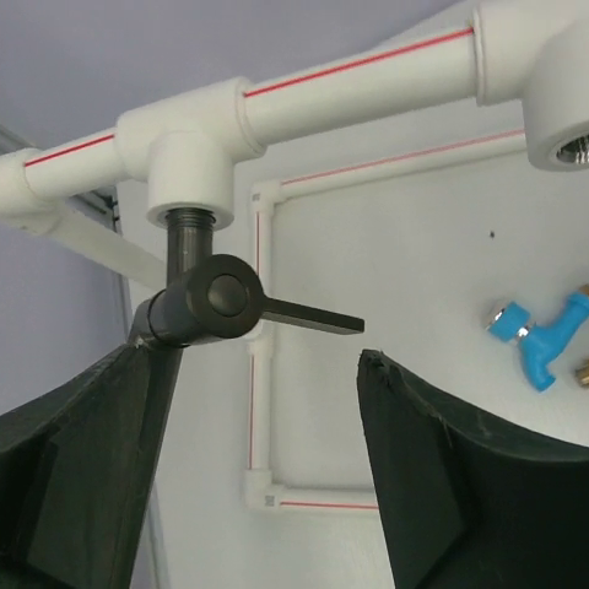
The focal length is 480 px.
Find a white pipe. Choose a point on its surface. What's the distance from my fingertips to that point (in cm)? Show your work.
Where the fingertips would meet: pixel (251, 356), depth ≈ 14.9 cm
White pipe: pixel (377, 85), depth ≈ 17.2 cm
Forward = object depth − fingertip depth = 17.2 − 14.9 = 2.3 cm
Right of the fingertips ≈ 4.4 cm
Down from the fingertips ≈ -9.4 cm
Total distance = √(forward² + right² + down²) = √(2.3² + 4.4² + (-9.4)²) = 10.6 cm
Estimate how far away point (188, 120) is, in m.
0.198
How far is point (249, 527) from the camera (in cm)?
54.0
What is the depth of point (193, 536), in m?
0.565
